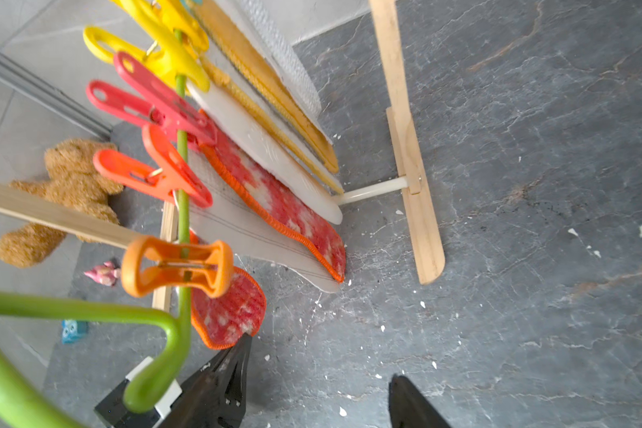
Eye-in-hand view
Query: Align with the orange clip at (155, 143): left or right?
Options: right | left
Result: left
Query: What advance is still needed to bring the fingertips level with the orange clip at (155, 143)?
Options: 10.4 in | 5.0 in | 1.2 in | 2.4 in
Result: 2.4 in
